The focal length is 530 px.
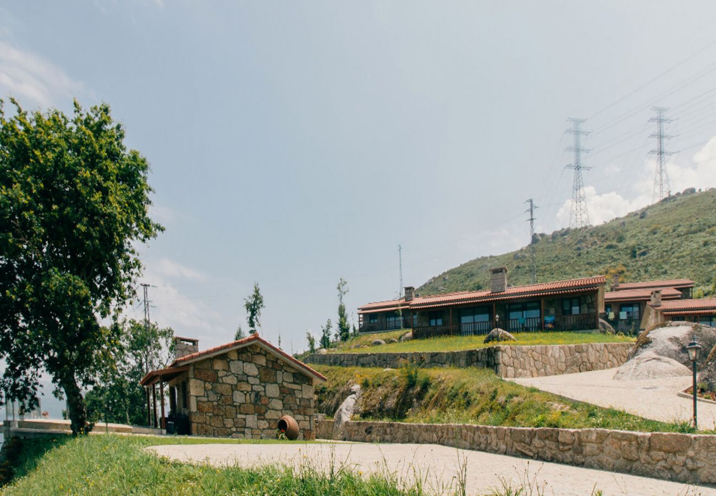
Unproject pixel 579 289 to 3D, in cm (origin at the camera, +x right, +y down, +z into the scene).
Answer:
(1412, 265, 3397)

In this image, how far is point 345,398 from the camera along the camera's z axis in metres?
30.5

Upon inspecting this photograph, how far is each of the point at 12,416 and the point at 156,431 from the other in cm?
839

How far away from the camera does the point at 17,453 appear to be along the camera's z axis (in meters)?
19.9

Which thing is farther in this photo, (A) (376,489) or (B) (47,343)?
(B) (47,343)

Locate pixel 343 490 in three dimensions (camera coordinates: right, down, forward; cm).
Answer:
(-19, 321, 707)

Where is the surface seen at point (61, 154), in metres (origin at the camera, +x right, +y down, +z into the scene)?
(-10.35, -3.28, 18.56)

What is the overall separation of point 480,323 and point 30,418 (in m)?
29.1

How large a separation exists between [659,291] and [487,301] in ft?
48.7

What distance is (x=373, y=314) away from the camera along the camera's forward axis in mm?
63188

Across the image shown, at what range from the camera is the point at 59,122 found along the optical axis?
64.6 ft

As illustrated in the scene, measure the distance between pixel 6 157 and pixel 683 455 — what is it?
21.7 meters

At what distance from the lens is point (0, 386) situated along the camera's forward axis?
19.7 meters

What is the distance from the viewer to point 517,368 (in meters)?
22.9

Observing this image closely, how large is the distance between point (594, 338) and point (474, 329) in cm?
1102

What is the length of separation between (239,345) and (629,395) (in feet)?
43.8

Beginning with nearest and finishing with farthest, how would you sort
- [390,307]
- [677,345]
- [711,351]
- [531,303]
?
[711,351]
[677,345]
[531,303]
[390,307]

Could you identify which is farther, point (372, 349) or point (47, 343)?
point (372, 349)

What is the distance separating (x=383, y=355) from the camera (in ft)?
106

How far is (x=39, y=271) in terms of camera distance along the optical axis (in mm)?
18766

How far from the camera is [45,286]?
17.3m

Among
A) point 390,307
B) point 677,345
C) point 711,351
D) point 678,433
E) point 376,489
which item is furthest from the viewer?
point 390,307

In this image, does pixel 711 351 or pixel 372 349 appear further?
pixel 372 349
